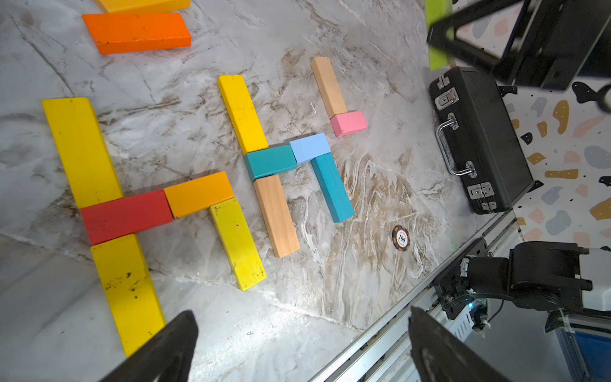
Estimate the distance from the camera to the spot at pixel (103, 103). Measure in cm. Format: JSON

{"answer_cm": 20.7}

From where the camera stands, is the spot at pixel (422, 19) or the spot at pixel (515, 353) closer? Format: JSON

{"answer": "spot at pixel (515, 353)"}

Identify the one closer to the camera: the spot at pixel (488, 365) or the spot at pixel (378, 220). Format: JSON

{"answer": "spot at pixel (488, 365)"}

Give me the range from the camera to the spot at pixel (96, 264). Measure in cm. Format: JSON

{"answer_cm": 17.2}

From where this photo was taken, how far away is the spot at pixel (422, 222) (cm)? Format: JSON

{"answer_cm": 39.4}

